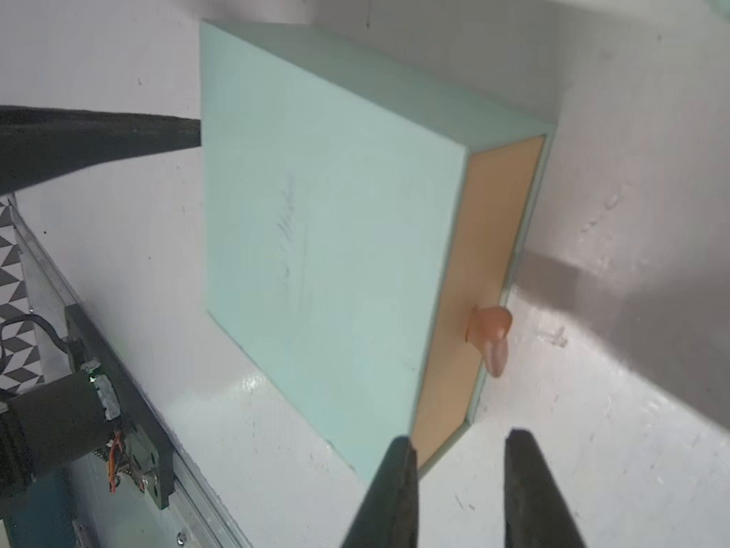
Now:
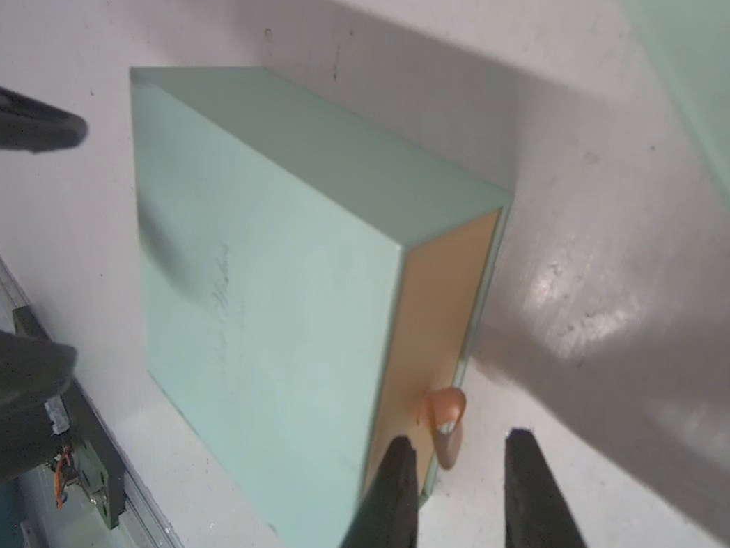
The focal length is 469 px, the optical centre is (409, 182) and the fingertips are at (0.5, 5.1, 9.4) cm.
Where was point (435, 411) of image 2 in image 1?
[483, 326]
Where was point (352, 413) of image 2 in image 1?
[415, 313]
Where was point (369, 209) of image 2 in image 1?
[431, 119]
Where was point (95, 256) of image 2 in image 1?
[144, 245]
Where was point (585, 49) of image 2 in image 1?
out of view
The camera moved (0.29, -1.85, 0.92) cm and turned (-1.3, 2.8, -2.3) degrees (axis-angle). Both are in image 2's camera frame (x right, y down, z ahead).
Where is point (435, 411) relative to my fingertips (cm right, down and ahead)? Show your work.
Match in image 1: (483, 326)
Lens distortion: small
Without the rotation = (483, 326) rotated by (1.3, -2.8, 2.3) degrees = (454, 316)
Parallax in y = 316 - 411 = -95 px
Pixels from centre = 316 - 182 = 134 px
Depth = (focal length * move down - pixels from centre * move ahead) / parallax = (469 * (-1.85) - 134 * 0.92) / (-95) = (-867.65 - 123.28) / (-95) = -990.93 / (-95) = 10.4 cm
Right of the camera ~ 0.6 cm
Down from the camera ~ 4.7 cm
From the fingertips = (right, down, depth) - fingertips = (0.6, 4.7, 10.4) - (0.5, 5.1, 9.4) = (0.1, -0.4, 1.0) cm
Between the fingers? maybe
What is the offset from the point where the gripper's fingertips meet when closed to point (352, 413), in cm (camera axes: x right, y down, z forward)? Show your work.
Match in image 1: (415, 313)
Lens distortion: small
Without the rotation = (415, 313) rotated by (1.3, -2.8, 2.3) degrees = (387, 301)
Parallax in y = 301 - 413 = -112 px
Pixels from centre = 301 - 182 = 119 px
Depth = (focal length * move down - pixels from centre * move ahead) / parallax = (469 * (-1.85) - 119 * 0.92) / (-112) = (-867.65 - 109.48) / (-112) = -977.13 / (-112) = 8.7 cm
Right of the camera ~ -1.1 cm
Down from the camera ~ 4.0 cm
From the fingertips = (right, down, depth) - fingertips = (-1.1, 4.0, 8.7) - (0.5, 5.1, 9.4) = (-1.6, -1.1, -0.7) cm
Between the fingers? maybe
